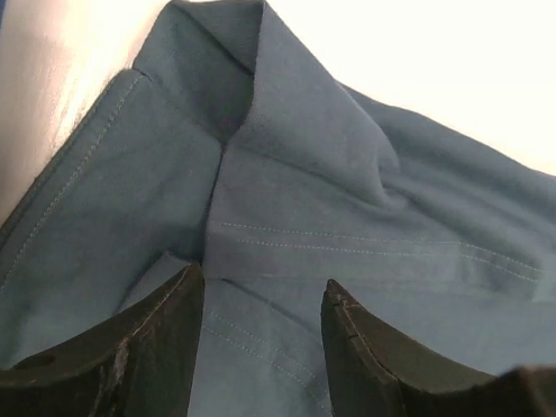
In the comparison between pixel (374, 91) and pixel (45, 163), the closer to the camera is pixel (45, 163).
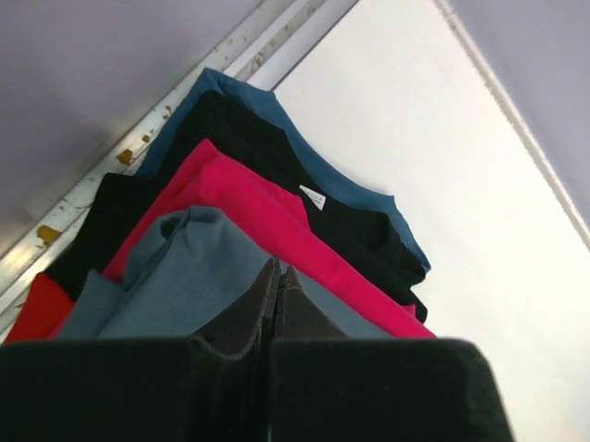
In the comparison between pixel (409, 160) and pixel (94, 254), the closer to the camera is pixel (94, 254).
